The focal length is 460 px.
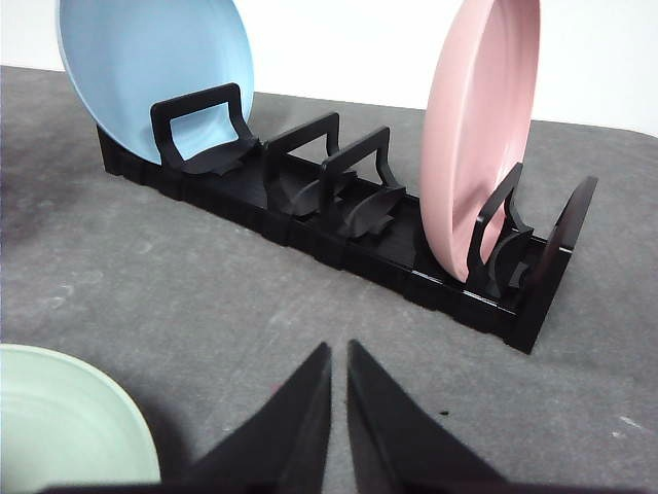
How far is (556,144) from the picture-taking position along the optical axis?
614mm

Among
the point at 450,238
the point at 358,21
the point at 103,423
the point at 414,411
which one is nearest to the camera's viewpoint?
the point at 414,411

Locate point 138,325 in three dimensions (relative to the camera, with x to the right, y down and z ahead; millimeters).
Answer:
(-121, 49, 283)

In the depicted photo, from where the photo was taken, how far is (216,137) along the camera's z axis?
0.463 metres

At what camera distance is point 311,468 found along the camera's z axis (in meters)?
0.082

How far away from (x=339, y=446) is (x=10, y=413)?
0.510 ft

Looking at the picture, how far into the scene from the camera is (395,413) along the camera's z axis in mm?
85

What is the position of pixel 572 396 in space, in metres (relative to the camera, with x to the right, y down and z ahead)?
(0.134, 0.086, 0.267)

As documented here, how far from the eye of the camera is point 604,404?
0.867ft

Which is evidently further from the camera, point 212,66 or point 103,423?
point 212,66

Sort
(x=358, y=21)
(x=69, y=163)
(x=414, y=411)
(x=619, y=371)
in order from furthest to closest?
1. (x=358, y=21)
2. (x=69, y=163)
3. (x=619, y=371)
4. (x=414, y=411)

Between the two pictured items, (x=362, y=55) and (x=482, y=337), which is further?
(x=362, y=55)

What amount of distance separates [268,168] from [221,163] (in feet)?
0.349

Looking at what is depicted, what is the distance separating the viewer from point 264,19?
648mm

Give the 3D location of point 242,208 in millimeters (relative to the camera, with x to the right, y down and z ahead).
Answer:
(-78, -30, 377)

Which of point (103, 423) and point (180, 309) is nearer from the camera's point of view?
point (103, 423)

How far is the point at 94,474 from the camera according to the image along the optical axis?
0.651 ft

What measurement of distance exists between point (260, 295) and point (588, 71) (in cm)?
58.9

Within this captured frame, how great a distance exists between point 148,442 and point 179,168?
0.265 meters

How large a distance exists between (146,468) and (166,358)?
0.081 m

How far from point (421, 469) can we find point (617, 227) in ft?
1.475

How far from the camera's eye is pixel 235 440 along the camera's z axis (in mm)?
77

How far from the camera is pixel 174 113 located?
1.314ft
